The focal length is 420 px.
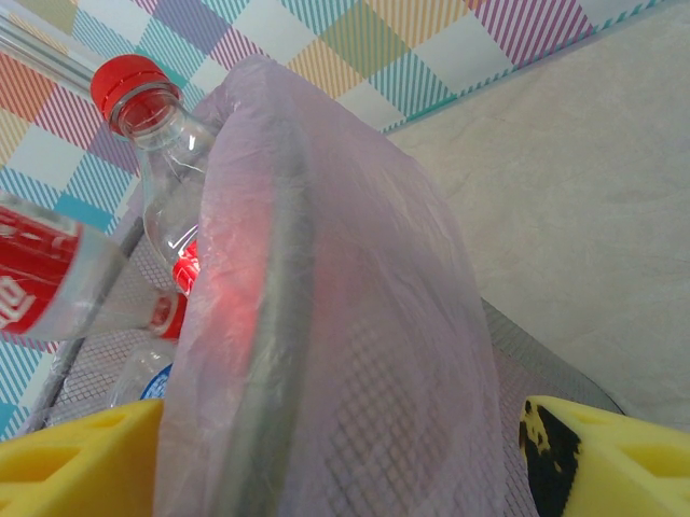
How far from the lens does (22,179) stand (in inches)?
27.61

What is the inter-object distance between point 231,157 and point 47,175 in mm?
810

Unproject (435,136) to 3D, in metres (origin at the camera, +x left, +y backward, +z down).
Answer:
(-0.122, -0.542, -0.159)

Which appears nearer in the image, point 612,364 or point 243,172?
point 243,172

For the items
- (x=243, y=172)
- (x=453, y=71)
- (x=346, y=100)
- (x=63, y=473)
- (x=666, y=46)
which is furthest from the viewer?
(x=346, y=100)

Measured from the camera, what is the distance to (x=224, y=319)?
2.76 inches

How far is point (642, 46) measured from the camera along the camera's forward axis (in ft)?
1.197

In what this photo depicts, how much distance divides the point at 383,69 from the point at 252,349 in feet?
1.875

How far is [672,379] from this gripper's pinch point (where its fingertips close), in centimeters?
25.9

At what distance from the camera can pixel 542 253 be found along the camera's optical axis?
0.356 metres

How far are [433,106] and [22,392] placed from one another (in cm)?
77.7

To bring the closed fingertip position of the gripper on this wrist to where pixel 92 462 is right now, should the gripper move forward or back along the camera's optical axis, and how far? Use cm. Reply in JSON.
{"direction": "back", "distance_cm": 2.8}

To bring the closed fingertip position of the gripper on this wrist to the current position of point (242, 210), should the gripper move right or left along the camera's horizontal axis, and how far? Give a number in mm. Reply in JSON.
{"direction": "left", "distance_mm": 20}

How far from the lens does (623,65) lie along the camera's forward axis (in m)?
0.371

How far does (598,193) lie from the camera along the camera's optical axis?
13.35 inches

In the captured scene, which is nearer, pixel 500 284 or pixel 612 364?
pixel 612 364

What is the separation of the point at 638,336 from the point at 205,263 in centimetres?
30.2

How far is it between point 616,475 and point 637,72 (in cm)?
41.3

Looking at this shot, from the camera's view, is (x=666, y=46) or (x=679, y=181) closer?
(x=679, y=181)

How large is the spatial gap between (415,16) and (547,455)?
0.510 m

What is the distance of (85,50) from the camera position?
704 mm

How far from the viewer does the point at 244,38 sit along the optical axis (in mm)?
583

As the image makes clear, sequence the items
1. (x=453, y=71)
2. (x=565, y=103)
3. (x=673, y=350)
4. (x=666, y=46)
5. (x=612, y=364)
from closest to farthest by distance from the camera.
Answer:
(x=673, y=350)
(x=612, y=364)
(x=666, y=46)
(x=565, y=103)
(x=453, y=71)

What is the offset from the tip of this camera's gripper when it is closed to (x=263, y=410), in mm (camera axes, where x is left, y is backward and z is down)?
(13, 29, -12)

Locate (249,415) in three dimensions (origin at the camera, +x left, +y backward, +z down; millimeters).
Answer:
(14, -63, 23)

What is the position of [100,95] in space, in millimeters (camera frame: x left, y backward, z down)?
(84, -147, -58)

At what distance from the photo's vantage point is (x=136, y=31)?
632mm
